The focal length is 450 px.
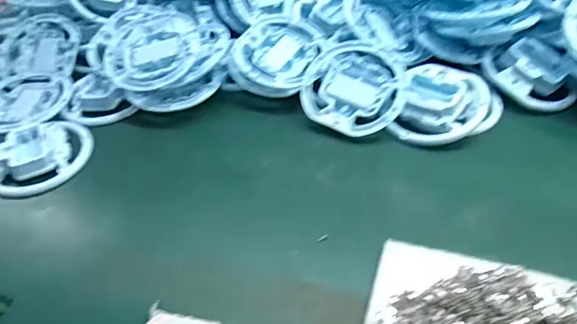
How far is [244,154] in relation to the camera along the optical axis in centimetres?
43.6

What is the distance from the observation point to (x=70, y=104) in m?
0.51

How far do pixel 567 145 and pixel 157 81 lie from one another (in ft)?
1.36

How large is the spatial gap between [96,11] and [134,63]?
13.3 centimetres

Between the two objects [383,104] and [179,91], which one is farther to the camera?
[179,91]

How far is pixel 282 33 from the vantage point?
526 millimetres

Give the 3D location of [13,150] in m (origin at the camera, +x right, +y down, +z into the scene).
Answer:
(-0.278, -0.012, 0.451)

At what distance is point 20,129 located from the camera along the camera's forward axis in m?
0.47

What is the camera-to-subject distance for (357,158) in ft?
1.42

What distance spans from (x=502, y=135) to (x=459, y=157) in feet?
0.20

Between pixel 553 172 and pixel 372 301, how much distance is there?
23.4 cm

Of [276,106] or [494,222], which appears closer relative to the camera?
[494,222]

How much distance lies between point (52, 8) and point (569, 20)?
2.086 feet

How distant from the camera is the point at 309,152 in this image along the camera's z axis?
437mm

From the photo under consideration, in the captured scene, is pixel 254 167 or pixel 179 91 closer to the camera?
pixel 254 167

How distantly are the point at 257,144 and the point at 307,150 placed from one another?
0.165 ft

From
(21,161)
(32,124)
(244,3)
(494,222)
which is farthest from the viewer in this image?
(244,3)

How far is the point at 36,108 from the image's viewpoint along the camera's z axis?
510 mm

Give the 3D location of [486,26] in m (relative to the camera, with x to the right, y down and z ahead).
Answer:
(0.208, -0.143, 0.468)

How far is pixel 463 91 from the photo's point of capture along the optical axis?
0.44m

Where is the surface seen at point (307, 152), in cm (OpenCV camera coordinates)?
(1.9, -0.9, 43.7)

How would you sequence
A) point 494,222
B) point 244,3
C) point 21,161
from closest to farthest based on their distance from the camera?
point 494,222
point 21,161
point 244,3

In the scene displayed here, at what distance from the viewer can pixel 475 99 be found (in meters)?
0.45
